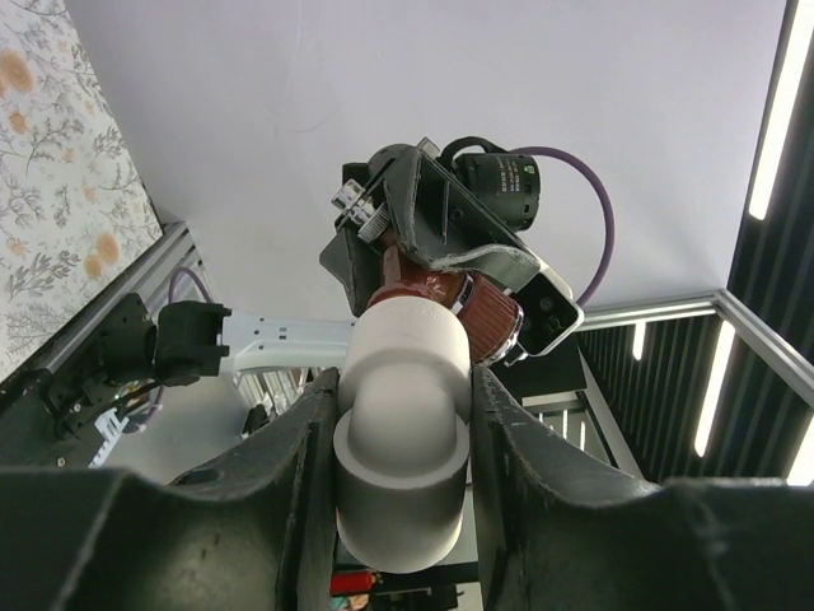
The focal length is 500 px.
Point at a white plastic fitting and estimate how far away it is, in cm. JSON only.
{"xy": [405, 391], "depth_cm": 11.7}
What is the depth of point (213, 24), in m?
0.67
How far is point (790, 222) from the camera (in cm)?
227.7
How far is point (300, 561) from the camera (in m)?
0.08
